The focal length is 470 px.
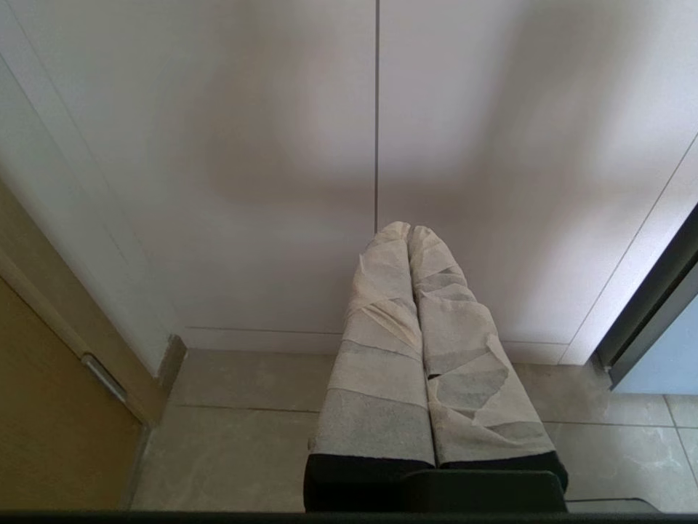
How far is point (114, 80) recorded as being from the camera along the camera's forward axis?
63.6cm

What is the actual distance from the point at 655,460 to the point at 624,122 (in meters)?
0.769

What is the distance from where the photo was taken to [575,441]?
102.3cm

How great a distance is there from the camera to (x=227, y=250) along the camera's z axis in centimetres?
89.6

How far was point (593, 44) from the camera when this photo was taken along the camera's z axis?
565 mm

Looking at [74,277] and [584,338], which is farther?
[584,338]

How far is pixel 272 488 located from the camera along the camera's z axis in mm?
989

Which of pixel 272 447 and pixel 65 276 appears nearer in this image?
pixel 65 276

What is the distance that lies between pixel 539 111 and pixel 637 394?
2.674 ft

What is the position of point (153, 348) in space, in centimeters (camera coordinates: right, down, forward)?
(-42.8, 19.0, 105.1)

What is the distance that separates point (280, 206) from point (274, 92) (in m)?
0.210

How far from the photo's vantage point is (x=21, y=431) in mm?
665

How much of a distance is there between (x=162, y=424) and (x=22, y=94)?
2.392 ft

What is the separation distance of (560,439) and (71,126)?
1102 millimetres

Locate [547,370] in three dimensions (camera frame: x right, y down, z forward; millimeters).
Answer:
(493, 270, 1152)

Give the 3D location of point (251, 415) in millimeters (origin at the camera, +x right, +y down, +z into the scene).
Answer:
(-224, 353, 1092)

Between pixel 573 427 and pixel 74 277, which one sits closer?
pixel 74 277

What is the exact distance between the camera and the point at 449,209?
0.785 metres

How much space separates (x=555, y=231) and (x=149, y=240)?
726mm

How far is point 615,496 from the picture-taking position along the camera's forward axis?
94.6 cm

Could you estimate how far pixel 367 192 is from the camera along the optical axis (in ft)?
2.521
